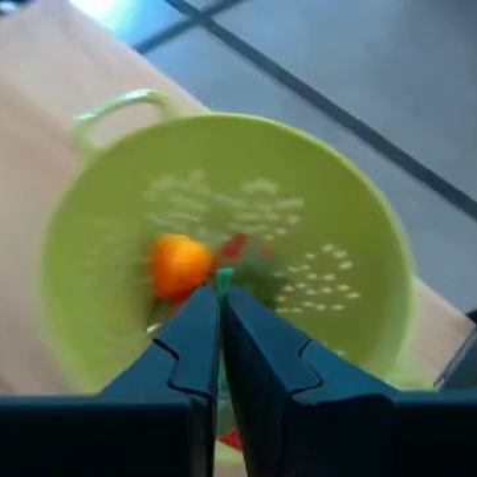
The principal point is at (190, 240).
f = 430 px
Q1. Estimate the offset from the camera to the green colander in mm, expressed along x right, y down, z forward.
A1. 13, -32, 230

